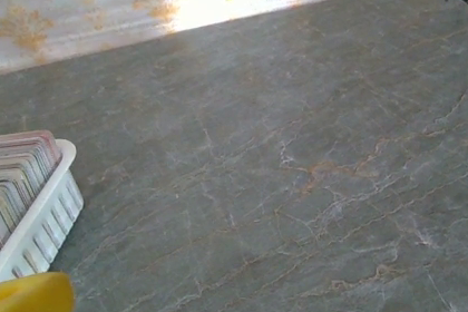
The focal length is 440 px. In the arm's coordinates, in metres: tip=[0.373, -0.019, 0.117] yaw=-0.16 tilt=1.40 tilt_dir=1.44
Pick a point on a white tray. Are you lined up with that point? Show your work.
White tray: pixel (42, 222)
Going straight down, the gripper lands: below the picture
Offset right in the picture ≈ -0.140 m
Offset up in the picture ≈ 0.098 m
Picture right, in the arm's axes = (cos(yaw), sin(yaw)) = (cos(-0.16), sin(-0.16)) = (0.987, -0.159)
Picture up, in the arm's axes = (-sin(yaw), cos(yaw)) = (0.159, 0.987)
Move = offset right × picture right + offset up × picture up = -0.140 × (0.987, -0.159) + 0.098 × (0.159, 0.987) = (-0.123, 0.119) m
New position = tip + move = (0.373, -0.019) + (-0.123, 0.119) = (0.250, 0.100) m
Distance to move = √((-0.123)² + 0.119²) = 0.171 m
Lined up (within 0.02 m)? 0.171 ≥ 0.02, so no
